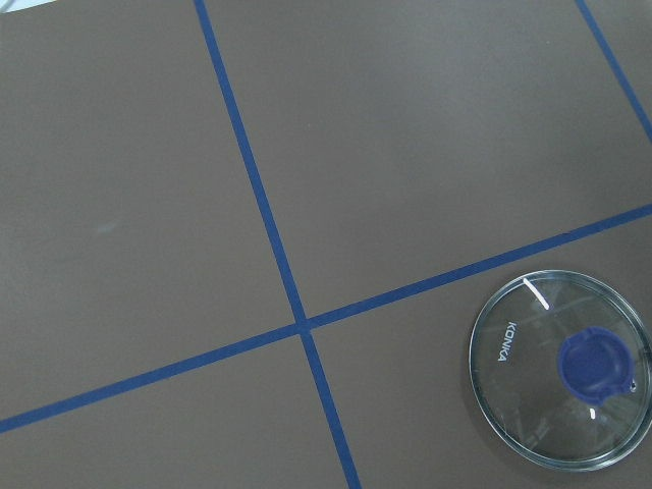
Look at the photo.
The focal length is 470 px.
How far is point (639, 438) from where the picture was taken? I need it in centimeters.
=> ~41.1 centimeters.
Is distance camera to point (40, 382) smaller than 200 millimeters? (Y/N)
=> N.
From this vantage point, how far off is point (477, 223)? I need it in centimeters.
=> ~45.5 centimeters.
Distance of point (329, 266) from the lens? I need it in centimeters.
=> ~43.8 centimeters.
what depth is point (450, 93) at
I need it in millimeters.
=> ~488 millimeters.
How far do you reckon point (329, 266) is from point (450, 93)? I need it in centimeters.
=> ~22.2 centimeters.
